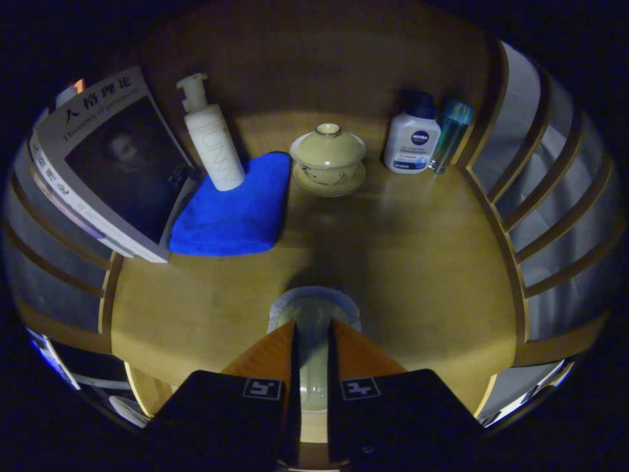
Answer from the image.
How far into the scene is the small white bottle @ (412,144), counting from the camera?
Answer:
208 mm.
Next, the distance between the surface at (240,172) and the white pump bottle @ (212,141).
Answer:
64 mm.
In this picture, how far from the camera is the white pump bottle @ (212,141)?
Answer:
191 mm.
